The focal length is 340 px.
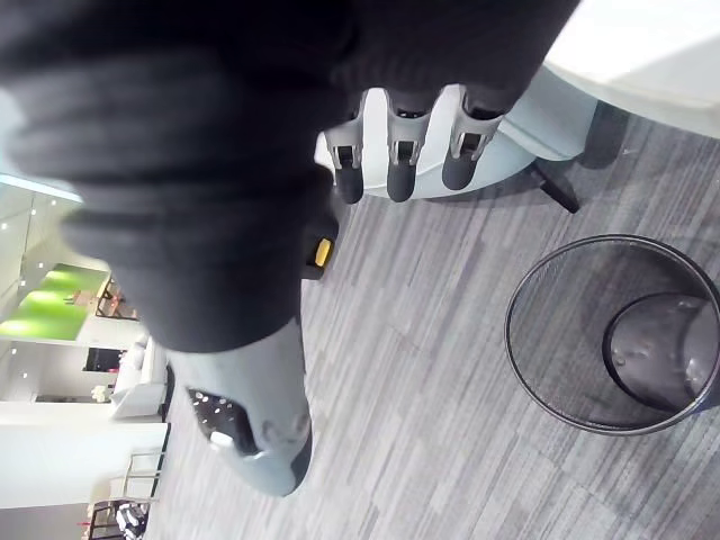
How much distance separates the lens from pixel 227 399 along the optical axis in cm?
6.7

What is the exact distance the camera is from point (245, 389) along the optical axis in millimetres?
67

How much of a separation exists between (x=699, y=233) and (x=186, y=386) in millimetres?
749

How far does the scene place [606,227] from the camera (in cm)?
64.3

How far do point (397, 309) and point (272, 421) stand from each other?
1.03m

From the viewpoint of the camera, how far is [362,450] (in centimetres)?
107.4

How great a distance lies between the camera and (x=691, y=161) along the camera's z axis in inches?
21.63

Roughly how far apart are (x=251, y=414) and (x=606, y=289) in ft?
2.33

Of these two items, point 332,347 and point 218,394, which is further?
point 332,347

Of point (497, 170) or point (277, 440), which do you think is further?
point (497, 170)

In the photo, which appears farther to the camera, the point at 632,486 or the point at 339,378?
the point at 339,378

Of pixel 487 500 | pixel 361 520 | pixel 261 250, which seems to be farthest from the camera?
pixel 361 520

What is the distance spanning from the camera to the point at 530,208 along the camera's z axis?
0.78 metres

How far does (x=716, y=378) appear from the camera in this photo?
426 millimetres

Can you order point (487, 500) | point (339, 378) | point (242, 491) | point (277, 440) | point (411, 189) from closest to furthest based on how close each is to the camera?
point (277, 440) → point (411, 189) → point (487, 500) → point (339, 378) → point (242, 491)

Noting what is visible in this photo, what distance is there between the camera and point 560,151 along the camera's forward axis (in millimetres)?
552

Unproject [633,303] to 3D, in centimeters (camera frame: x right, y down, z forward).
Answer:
(47.5, 4.1, 57.1)

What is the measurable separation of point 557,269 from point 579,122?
269mm

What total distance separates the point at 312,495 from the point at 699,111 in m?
1.44

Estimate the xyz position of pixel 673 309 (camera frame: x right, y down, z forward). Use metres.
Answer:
(0.503, 0.049, 0.528)

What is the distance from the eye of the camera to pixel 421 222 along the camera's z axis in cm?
107.8

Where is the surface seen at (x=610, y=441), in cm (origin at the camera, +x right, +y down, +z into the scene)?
(44.0, 27.6, 57.4)
